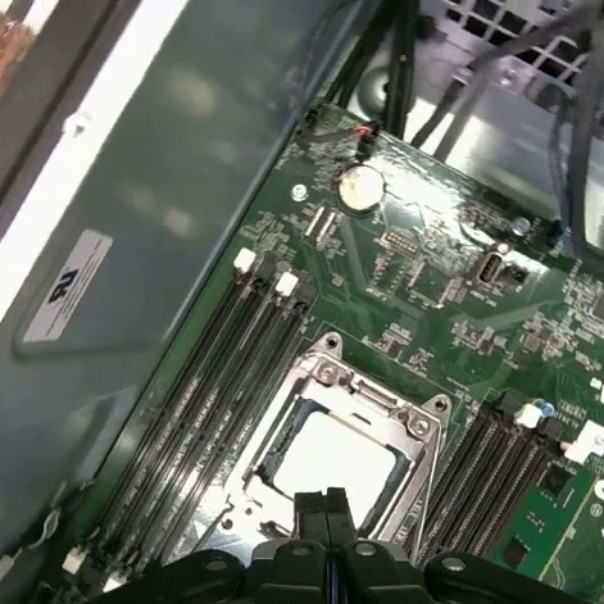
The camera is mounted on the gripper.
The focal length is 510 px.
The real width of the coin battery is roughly 2.1 cm.
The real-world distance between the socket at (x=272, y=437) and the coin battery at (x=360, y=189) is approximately 11.6 cm.
